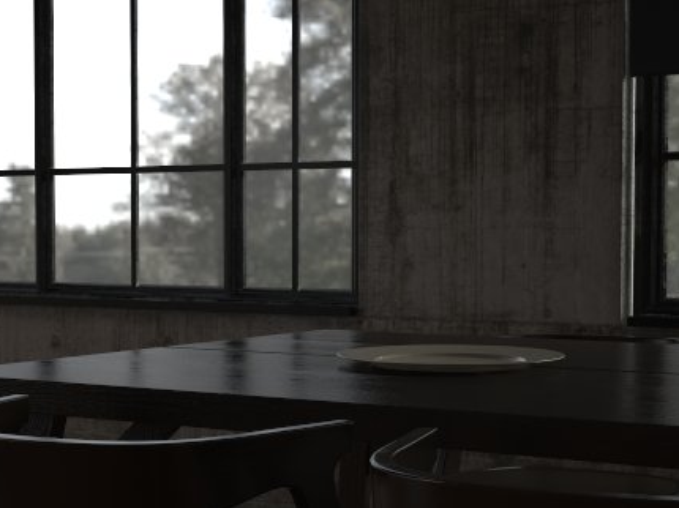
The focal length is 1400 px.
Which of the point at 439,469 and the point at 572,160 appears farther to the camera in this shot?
the point at 572,160

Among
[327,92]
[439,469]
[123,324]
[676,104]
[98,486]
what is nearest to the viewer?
[98,486]

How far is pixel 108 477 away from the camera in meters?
2.10

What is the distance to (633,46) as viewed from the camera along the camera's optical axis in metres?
5.16

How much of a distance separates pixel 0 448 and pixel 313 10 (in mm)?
4069

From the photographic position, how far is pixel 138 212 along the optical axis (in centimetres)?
650

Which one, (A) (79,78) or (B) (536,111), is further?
(A) (79,78)

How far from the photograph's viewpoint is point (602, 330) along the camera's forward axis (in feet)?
17.1

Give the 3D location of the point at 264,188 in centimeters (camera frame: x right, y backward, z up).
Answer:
(-33, -613, 28)

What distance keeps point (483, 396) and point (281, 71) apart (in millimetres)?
3687

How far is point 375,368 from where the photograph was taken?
3.13m

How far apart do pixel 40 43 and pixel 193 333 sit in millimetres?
1651

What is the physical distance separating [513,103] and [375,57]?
65 centimetres

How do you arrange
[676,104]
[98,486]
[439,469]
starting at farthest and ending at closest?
[676,104]
[439,469]
[98,486]

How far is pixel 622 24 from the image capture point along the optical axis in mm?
5163

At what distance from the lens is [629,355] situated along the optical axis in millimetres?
3457

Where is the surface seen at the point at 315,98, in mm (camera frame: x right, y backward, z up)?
(-102, -5990, 661)

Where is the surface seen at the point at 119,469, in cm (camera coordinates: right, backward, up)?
(-33, -210, -32)

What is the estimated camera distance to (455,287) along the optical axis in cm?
554

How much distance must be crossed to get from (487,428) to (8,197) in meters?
4.97

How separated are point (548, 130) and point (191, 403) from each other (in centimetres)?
295

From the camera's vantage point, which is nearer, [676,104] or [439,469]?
[439,469]

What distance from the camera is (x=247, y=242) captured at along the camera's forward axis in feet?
20.3
